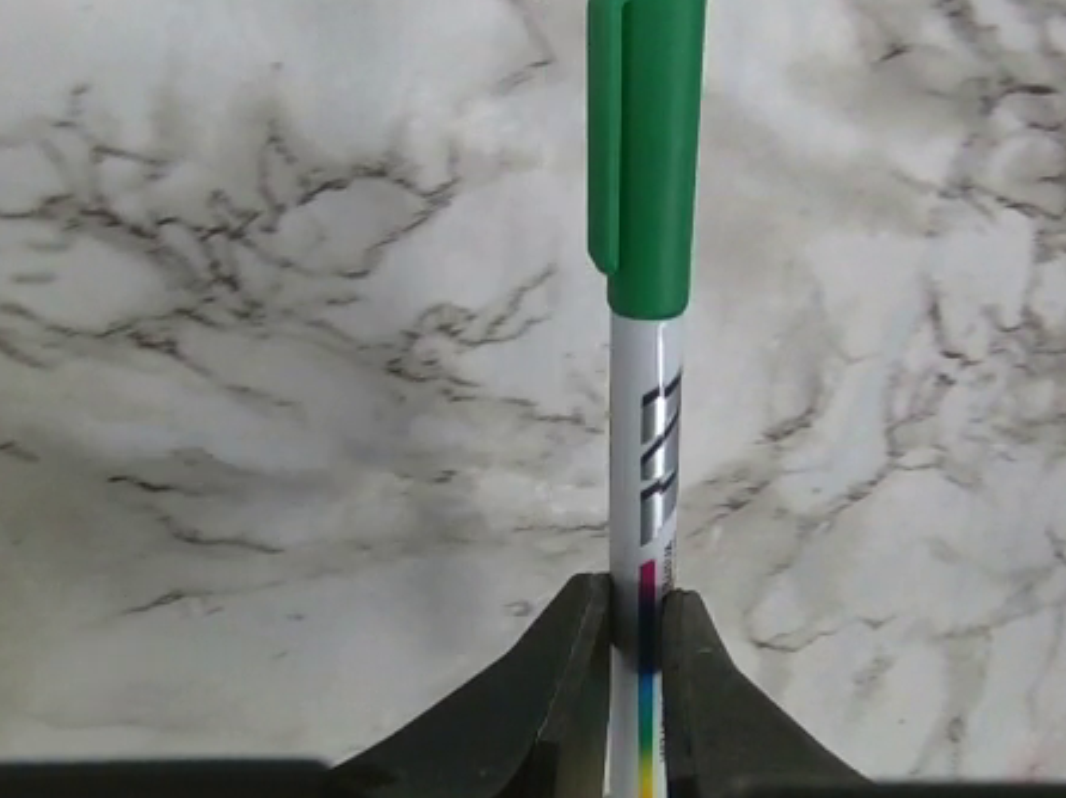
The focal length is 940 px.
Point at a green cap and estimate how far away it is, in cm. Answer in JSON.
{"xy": [648, 5], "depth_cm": 10.3}
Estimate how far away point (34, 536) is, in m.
0.140
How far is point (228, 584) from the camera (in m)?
0.159
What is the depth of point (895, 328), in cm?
23.1
